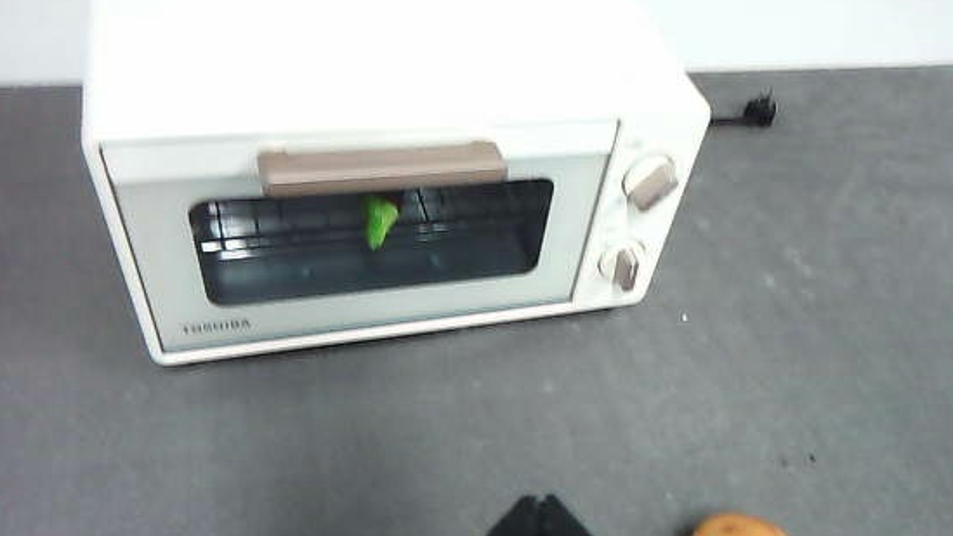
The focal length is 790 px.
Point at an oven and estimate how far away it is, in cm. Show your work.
Pixel: (387, 51)
Edge pixels: (86, 162), (713, 120)
Apparent size = √((713 - 86)² + (162 - 120)²) = 628 px
Physical size ≈ 36.1 cm
Distance from the camera = focal length × physical size / apparent size = 790 × 36.1 / 628 = 45.4 cm
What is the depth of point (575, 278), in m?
0.595
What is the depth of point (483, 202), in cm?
54.5
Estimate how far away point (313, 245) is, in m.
0.514
